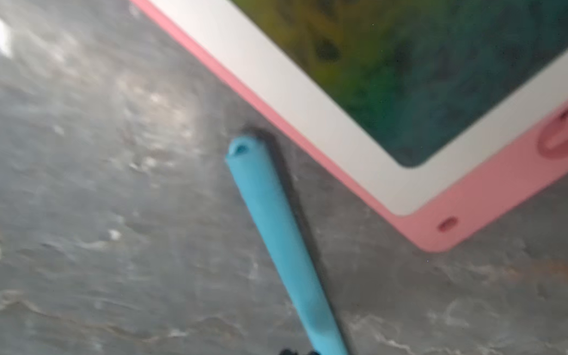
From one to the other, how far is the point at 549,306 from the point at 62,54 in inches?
5.34

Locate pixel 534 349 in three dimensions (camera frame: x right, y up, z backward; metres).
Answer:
(0.082, -0.052, -0.116)

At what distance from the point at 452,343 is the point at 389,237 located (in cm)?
5.0

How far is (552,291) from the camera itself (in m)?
0.100

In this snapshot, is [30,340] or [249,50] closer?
[249,50]

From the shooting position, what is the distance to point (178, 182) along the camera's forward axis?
8.5 centimetres

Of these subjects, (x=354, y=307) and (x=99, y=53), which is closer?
(x=99, y=53)

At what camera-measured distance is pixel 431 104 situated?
2.64 inches

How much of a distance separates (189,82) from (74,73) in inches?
0.85

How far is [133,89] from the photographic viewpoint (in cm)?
7.3

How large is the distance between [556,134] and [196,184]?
0.076 meters

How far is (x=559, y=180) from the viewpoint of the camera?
80mm

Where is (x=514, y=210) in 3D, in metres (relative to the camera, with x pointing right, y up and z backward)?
(0.056, -0.007, -0.085)

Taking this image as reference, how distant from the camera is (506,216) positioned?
0.282 ft

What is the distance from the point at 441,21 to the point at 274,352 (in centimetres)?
10.3

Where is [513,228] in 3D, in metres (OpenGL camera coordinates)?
(0.057, -0.012, -0.088)

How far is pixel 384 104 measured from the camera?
6.8 centimetres

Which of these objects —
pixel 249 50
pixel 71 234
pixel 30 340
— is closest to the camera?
pixel 249 50

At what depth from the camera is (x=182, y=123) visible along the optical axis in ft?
0.252

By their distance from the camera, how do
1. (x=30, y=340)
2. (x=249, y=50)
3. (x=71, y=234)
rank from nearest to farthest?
(x=249, y=50) → (x=71, y=234) → (x=30, y=340)

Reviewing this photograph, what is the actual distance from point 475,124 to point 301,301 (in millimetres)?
61

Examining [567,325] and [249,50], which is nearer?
[249,50]

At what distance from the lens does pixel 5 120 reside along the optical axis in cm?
7.9
